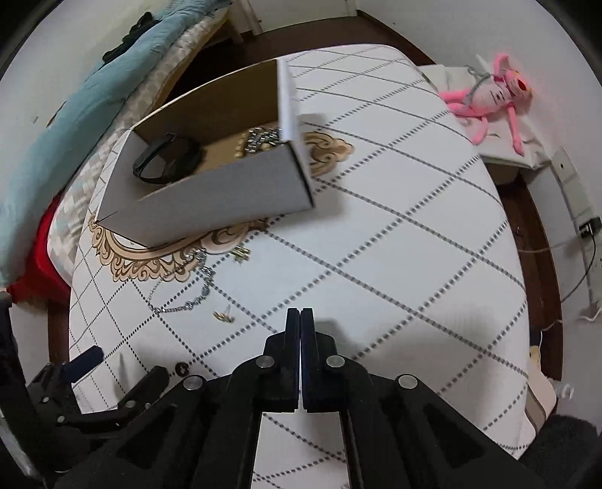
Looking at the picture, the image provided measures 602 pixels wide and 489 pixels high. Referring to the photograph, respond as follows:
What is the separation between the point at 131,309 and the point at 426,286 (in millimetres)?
263

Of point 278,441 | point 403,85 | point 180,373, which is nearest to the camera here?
point 278,441

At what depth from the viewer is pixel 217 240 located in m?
0.18

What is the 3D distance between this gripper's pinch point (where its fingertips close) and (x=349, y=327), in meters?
0.03

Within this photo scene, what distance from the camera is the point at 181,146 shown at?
20.9 cm

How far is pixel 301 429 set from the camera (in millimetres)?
125

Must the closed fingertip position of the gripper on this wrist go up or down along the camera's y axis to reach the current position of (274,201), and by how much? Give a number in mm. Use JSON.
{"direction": "up", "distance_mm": 73}

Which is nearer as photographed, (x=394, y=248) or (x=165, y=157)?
(x=394, y=248)

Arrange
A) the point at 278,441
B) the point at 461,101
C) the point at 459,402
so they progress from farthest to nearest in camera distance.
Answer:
1. the point at 461,101
2. the point at 278,441
3. the point at 459,402

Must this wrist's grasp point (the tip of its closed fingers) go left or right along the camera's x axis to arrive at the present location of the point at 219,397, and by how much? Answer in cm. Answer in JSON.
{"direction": "left", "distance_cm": 2.8}

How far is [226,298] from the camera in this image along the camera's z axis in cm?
16.6

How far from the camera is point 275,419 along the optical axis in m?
0.13

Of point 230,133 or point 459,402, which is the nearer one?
point 459,402

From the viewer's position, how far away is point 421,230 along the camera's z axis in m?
0.14

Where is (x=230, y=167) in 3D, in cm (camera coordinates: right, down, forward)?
(-3.7, -4.8, 11.6)

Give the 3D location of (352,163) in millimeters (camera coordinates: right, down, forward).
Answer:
(43, -75, 174)

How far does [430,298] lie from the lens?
0.13 m

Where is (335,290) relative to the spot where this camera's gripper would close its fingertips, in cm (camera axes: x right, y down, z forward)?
(2.2, -1.4, 2.0)

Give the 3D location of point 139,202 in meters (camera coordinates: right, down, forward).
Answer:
(-0.109, -0.036, 0.128)

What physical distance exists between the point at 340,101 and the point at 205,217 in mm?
177

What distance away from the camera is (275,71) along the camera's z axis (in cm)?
15.4

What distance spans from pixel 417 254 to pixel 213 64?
1.92 m

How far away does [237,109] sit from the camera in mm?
189

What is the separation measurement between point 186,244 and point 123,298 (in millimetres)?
107

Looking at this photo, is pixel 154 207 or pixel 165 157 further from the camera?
pixel 165 157

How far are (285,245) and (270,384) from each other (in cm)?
10.9

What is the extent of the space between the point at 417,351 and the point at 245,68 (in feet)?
0.83
